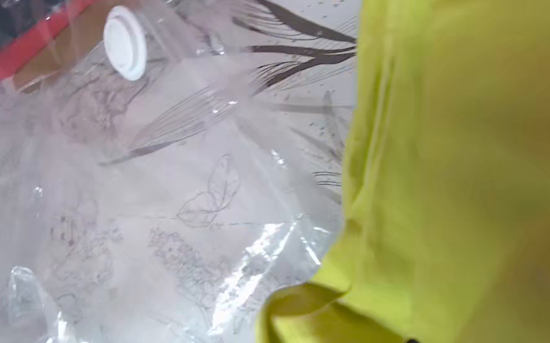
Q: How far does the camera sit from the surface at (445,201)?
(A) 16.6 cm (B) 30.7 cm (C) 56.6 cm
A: A
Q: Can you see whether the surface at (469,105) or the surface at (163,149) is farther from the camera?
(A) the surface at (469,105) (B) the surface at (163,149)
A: B
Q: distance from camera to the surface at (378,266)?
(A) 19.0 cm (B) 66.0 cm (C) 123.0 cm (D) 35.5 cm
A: A
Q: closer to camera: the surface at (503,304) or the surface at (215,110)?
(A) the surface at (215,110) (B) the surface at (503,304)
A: B
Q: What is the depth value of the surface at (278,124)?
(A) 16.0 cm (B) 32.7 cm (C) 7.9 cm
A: B
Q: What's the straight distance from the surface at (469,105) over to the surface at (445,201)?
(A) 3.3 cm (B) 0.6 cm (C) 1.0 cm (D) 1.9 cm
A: A
